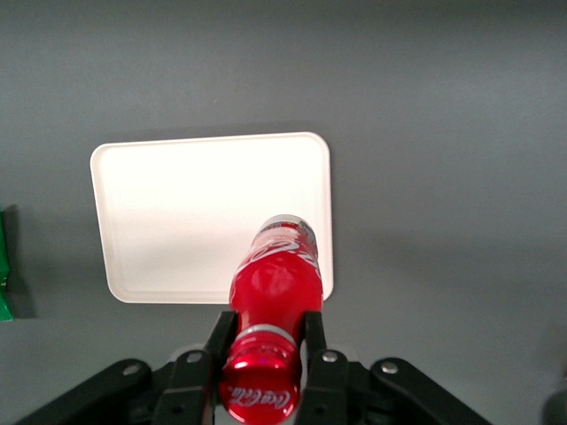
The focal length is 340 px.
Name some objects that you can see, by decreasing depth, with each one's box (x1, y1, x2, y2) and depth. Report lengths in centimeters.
green package: [0, 212, 13, 321]; 59.3 cm
white rectangular tray: [90, 133, 333, 304]; 54.8 cm

